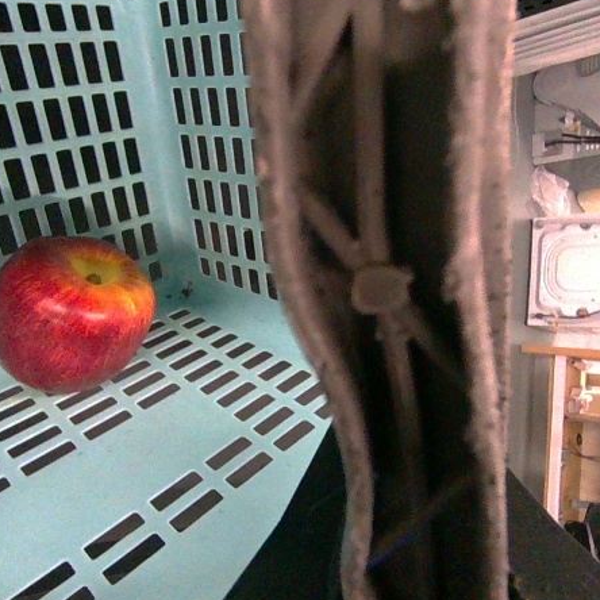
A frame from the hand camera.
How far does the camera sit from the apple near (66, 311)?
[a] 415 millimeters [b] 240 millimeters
b

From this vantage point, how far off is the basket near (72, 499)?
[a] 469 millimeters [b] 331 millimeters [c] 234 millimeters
c

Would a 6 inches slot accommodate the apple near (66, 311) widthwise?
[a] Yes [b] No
a

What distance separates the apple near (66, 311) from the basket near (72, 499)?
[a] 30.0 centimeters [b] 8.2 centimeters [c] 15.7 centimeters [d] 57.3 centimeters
b

